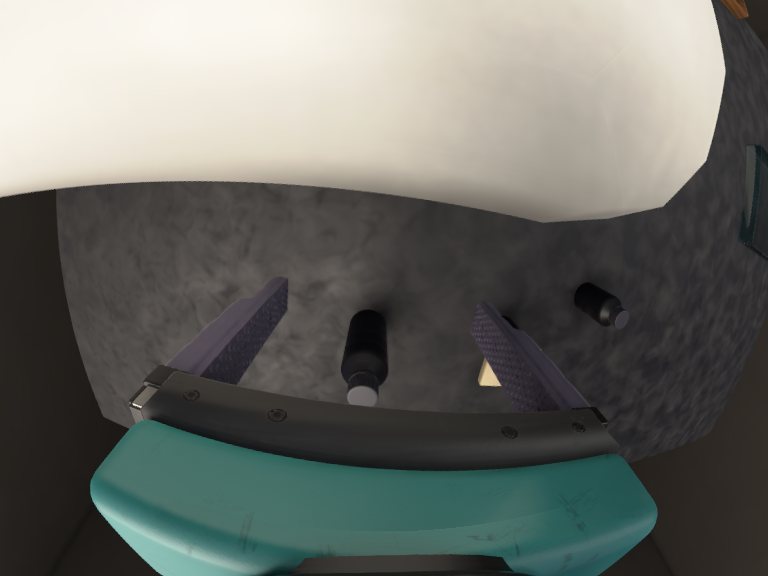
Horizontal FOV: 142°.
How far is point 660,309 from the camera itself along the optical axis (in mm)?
374

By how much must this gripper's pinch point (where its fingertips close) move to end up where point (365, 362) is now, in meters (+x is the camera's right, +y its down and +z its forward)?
(-0.015, 0.052, 0.055)

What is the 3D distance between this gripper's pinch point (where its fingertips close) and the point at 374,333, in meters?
0.10

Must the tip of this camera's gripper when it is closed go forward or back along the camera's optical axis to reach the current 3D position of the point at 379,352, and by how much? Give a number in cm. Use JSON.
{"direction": "forward", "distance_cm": 6.7}

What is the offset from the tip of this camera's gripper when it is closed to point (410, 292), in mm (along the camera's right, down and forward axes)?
(32, -7, 150)

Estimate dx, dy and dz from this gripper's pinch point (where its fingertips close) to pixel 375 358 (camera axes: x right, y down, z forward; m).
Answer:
(-0.006, 0.050, 0.059)

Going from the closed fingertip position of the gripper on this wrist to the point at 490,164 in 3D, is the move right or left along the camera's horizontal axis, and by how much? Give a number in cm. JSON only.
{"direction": "right", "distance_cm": 2.4}

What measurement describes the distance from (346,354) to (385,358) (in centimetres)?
3.6

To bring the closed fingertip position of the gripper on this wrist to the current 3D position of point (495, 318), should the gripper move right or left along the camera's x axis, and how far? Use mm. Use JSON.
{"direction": "right", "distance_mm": 69}

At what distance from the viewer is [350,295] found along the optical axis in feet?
1.18

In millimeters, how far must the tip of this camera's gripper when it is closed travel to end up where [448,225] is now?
167

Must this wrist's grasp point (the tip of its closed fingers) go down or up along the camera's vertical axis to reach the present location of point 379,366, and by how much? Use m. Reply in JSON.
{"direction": "down", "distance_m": 0.057}

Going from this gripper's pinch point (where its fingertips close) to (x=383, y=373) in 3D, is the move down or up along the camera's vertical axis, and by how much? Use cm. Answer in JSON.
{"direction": "down", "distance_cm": 6.4}

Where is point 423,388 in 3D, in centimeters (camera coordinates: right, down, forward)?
(5.3, 13.6, 40.2)

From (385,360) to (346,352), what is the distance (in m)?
0.04

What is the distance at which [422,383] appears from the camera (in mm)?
399

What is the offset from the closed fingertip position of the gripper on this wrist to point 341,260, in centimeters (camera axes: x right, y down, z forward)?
(-4.6, -4.3, 13.7)

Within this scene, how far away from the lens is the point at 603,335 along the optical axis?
15.13 inches

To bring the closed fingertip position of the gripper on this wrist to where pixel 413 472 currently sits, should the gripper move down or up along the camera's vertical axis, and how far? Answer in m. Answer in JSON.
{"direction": "down", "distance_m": 0.026}

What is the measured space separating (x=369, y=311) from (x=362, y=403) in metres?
0.13
